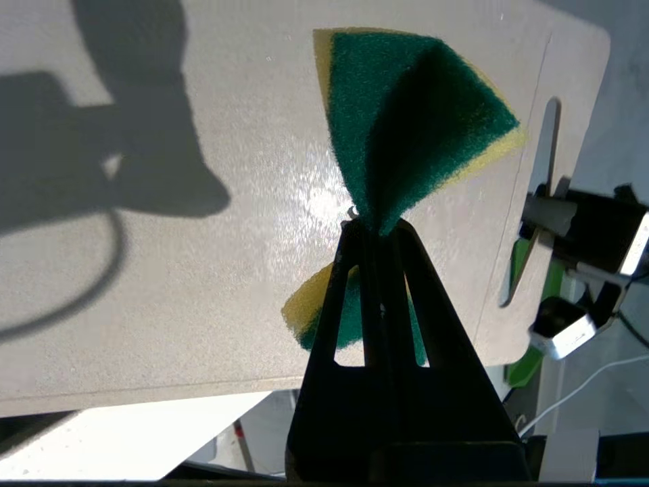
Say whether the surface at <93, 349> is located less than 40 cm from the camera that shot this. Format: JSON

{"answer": true}

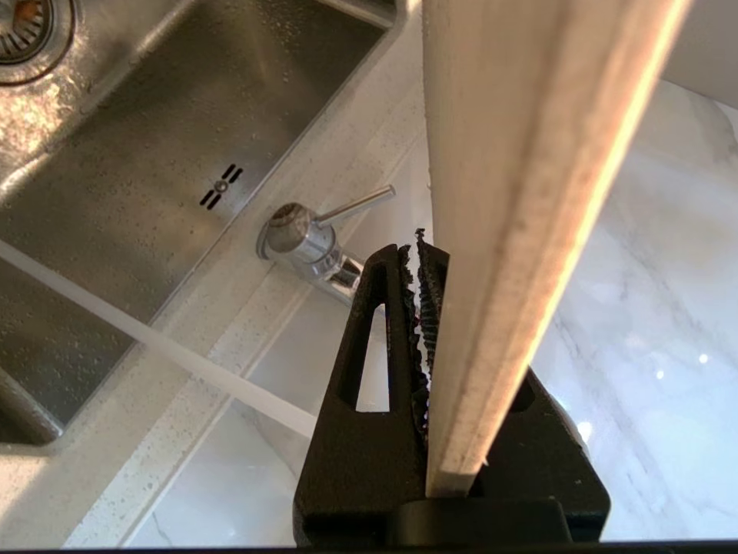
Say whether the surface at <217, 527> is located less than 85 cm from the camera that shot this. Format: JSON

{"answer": true}

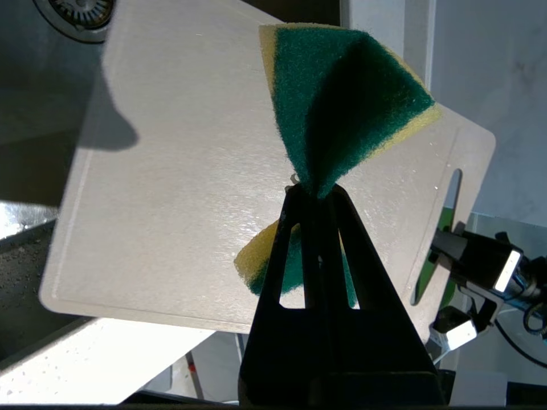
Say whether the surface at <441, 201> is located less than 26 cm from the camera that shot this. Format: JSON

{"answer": false}

